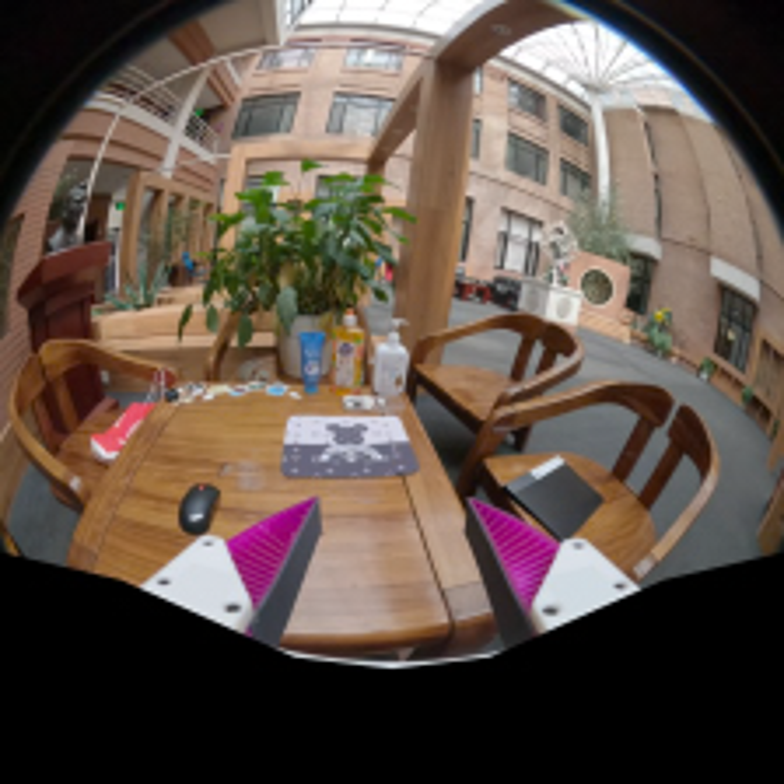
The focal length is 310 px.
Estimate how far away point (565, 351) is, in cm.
126.8
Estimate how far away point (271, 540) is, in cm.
10.9
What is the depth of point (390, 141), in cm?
285.3
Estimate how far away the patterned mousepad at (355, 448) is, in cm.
62.0
